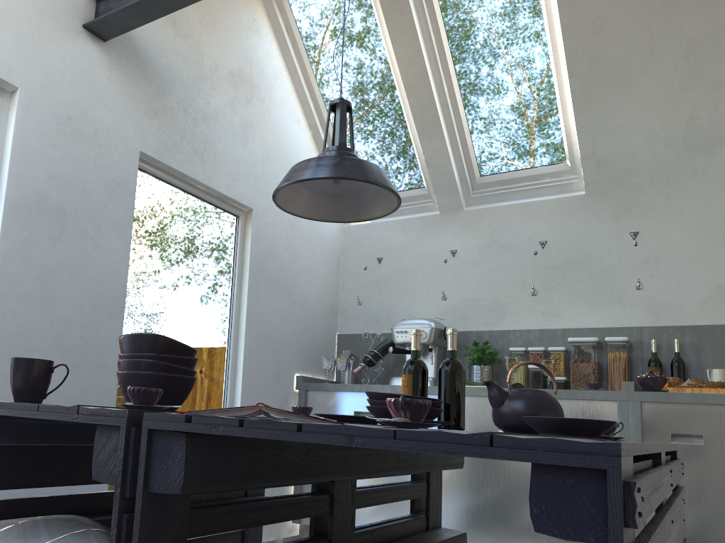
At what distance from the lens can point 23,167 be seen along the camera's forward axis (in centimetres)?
255

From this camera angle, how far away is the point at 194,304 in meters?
3.54

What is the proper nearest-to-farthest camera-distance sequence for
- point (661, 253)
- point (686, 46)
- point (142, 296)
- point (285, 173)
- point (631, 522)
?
point (631, 522) < point (142, 296) < point (686, 46) < point (661, 253) < point (285, 173)

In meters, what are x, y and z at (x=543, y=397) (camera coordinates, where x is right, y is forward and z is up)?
(0.53, 1.88, -0.37)

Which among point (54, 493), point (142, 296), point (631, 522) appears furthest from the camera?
point (142, 296)

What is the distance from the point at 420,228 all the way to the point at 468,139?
708 mm

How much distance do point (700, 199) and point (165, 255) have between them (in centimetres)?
314

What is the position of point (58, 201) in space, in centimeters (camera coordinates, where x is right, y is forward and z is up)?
(-137, 269, 32)

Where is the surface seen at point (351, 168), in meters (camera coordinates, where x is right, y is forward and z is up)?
(-0.03, 1.93, 0.31)

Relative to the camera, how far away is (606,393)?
3402mm

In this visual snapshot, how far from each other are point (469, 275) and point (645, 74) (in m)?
1.56

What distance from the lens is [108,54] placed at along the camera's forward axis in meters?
3.05

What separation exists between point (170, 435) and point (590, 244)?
365cm

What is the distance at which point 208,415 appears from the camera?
3.62ft

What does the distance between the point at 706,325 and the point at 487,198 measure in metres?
1.58

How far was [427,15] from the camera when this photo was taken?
13.4 ft

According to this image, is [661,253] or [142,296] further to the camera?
[661,253]

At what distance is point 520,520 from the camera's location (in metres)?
3.45

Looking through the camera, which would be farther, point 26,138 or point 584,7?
point 584,7

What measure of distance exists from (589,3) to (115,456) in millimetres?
3575

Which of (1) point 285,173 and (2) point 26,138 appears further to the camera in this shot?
(1) point 285,173

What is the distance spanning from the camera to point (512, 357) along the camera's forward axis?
370cm

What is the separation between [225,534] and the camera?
2398 millimetres
